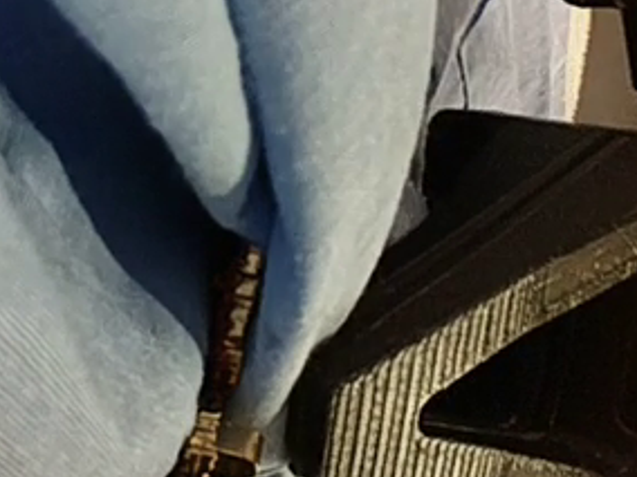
Q1. For point (162, 431) and point (525, 388), which is farther from the camera?
1. point (162, 431)
2. point (525, 388)
A1. 2

Q2. Please report the distance between the lens and point (570, 162).
1. 288 mm
2. 186 mm
3. 120 mm
4. 447 mm
A2. 3

Q3. Quick one: depth of point (617, 184)?
1. 163 mm
2. 235 mm
3. 113 mm
A3. 3

Q4. distance from point (570, 162) to point (162, 431)?
1. 77 mm
2. 131 mm
A4. 1

Q5. From the camera's viewpoint, is point (613, 281) closer in than point (45, 254)?
1. No
2. Yes
A5. 1

